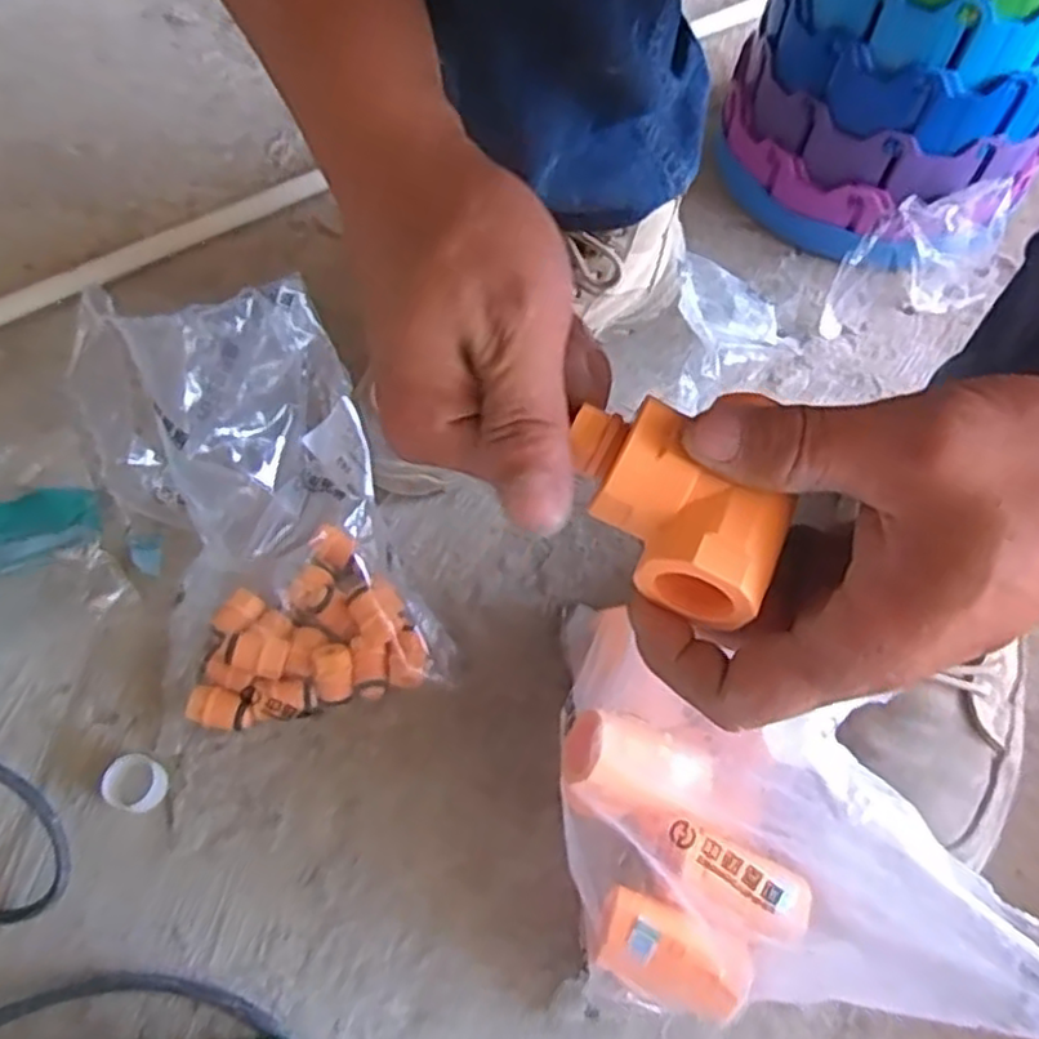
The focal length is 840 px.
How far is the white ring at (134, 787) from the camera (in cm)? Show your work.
Endpoints: (99, 785), (169, 785)
True size ≈ 3.7 cm
Size in pixels = 169 - 99 = 70 px
Distance = focal length * true size / size in pixels = 840 * 3.7 / 70 = 44.4 cm
